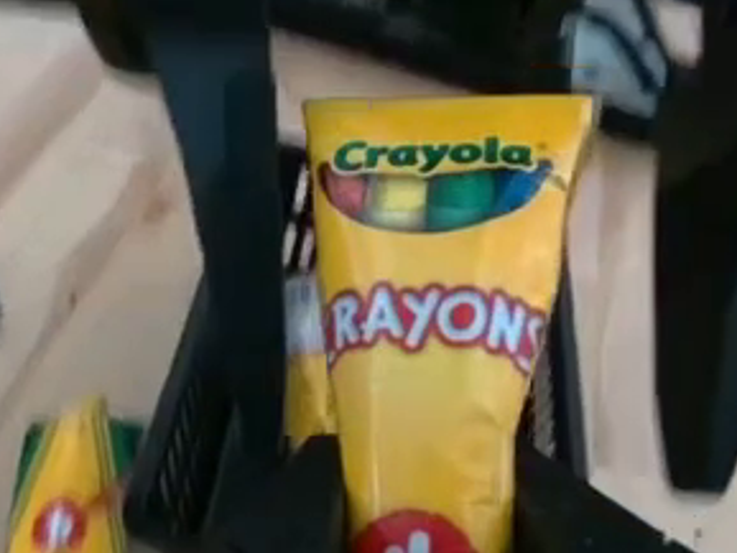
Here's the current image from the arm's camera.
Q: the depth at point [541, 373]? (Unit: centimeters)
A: 23.4 centimeters
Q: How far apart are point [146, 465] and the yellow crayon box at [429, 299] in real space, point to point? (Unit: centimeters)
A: 12.5 centimeters
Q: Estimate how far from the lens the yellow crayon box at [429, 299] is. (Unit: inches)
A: 3.5 inches
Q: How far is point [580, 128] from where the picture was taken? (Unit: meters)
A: 0.100 meters
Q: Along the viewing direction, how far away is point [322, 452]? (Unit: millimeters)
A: 98 millimeters
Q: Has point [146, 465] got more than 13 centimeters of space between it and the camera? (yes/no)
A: yes
